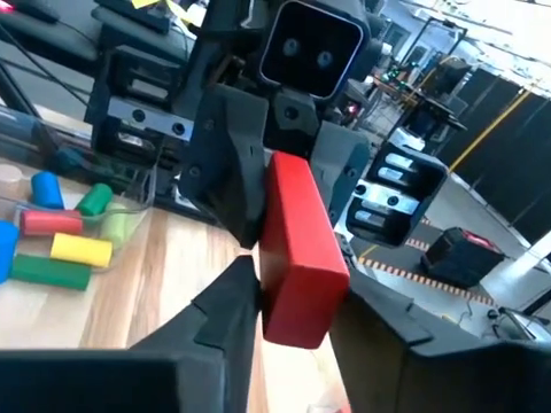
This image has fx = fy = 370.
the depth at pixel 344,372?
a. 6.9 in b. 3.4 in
b
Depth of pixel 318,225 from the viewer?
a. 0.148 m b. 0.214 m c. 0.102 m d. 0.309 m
c
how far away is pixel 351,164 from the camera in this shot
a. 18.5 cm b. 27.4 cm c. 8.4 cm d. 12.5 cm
a
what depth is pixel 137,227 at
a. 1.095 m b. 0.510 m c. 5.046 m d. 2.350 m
b
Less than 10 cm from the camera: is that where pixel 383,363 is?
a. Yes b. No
a
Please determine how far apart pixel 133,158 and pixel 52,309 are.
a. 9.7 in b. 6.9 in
a
